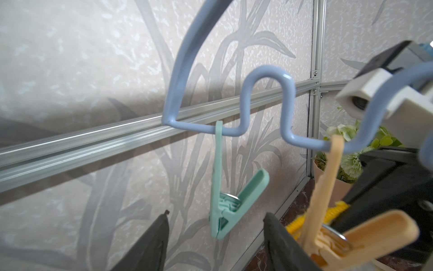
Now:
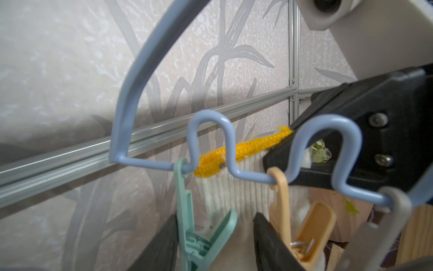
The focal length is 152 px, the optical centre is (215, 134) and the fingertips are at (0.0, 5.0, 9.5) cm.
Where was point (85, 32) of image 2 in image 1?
[102, 9]
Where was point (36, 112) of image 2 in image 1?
[52, 91]
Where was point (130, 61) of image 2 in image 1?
[147, 43]
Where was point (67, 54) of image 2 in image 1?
[84, 31]
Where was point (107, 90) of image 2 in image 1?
[124, 72]
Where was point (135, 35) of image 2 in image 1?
[153, 14]
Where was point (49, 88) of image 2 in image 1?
[65, 67]
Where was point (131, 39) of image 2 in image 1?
[149, 18]
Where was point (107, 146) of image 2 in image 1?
[123, 129]
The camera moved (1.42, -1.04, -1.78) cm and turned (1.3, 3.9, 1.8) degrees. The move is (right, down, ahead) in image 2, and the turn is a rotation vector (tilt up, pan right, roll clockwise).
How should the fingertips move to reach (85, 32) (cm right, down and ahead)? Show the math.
Match in image 1: (102, 9)
Lens distortion: small
Corrected for the turn = (102, 9) rotated by (-1.3, -3.9, -1.8) degrees = (83, 12)
Parallax in y = 12 − 32 = -20 px
Pixels from centre = 12 − 134 = -122 px
Depth = (focal length × move down − pixels from centre × move ahead) ÷ parallax = (152 × (-1.04) − (-122) × (-1.78)) ÷ (-20) = (-158.08 − 217.16) ÷ (-20) = -375.24 ÷ (-20) = 18.8 cm
Right of the camera ≈ -16.2 cm
Down from the camera ≈ -11.9 cm
Offset = (right, down, depth) − fingertips = (-16.2, -11.9, 18.8) − (0.0, 5.0, 9.5) = (-16.2, -16.9, 9.3) cm
Between the fingers? no
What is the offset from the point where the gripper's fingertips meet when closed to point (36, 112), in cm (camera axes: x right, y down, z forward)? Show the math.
Match in image 1: (52, 91)
Lens distortion: small, but non-square pixels can throw off triangulation
Depth by eye ≈ 16.5 cm
Right of the camera ≈ -19.6 cm
Down from the camera ≈ -2.3 cm
Offset = (right, down, depth) − fingertips = (-19.6, -2.3, 16.5) − (0.0, 5.0, 9.5) = (-19.6, -7.3, 7.0) cm
Between the fingers? no
